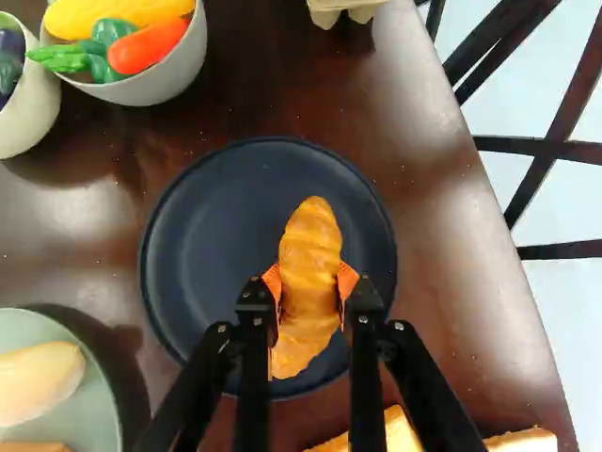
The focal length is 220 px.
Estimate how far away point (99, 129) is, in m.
0.26
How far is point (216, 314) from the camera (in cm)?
22.5
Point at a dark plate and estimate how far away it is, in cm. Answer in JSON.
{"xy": [216, 223], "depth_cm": 23.7}
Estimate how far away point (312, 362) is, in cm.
21.8
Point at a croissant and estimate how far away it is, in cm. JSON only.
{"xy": [312, 239], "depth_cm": 15.9}
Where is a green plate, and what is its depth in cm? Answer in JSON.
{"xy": [85, 423], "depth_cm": 21.2}
